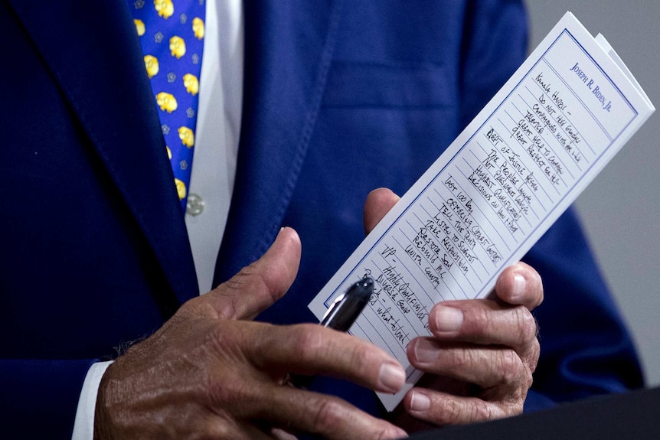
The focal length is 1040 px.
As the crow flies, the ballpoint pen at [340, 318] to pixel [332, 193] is 9in.
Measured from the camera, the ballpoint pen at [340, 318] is 21in away.
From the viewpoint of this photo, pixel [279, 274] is 22in away.
